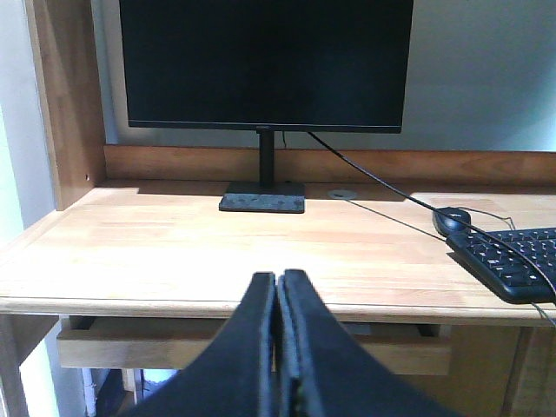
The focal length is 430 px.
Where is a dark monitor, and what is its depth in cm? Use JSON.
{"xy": [265, 61], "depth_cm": 80.6}
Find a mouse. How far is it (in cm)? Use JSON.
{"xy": [452, 220], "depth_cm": 75.9}
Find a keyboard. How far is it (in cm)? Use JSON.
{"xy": [512, 261], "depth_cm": 61.1}
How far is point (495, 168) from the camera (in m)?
1.05
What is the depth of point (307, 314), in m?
0.09
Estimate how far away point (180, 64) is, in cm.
81.0
